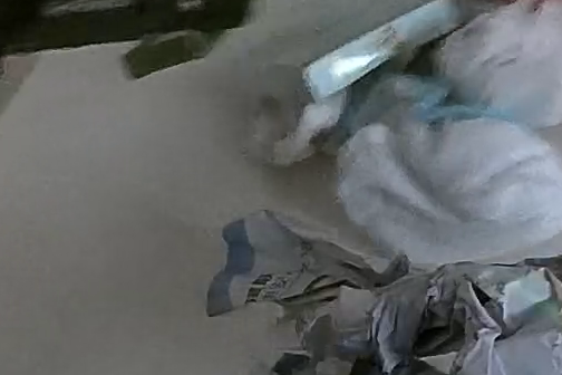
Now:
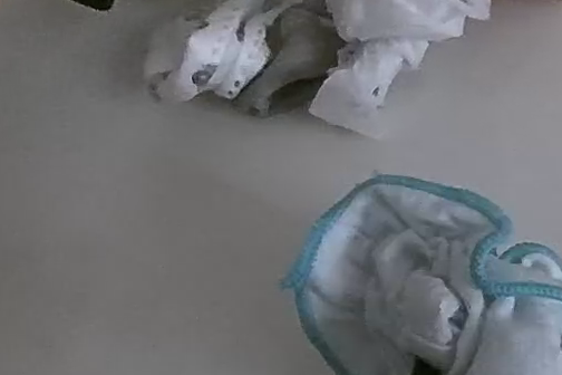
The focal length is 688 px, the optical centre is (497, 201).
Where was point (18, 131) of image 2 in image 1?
[118, 186]
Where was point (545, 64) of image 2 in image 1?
out of view
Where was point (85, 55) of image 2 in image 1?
[179, 114]
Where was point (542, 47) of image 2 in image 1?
out of view
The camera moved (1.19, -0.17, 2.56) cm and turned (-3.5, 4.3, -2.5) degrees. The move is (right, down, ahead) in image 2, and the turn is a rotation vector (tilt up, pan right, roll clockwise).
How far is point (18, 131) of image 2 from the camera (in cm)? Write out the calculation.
Match in image 1: (118, 186)
Lens distortion: too large to triangulate
Depth by eye ≈ 24.8 cm
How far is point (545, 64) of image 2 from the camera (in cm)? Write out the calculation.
Match in image 1: out of view, so can't triangulate
Depth by eye ≈ 20.1 cm
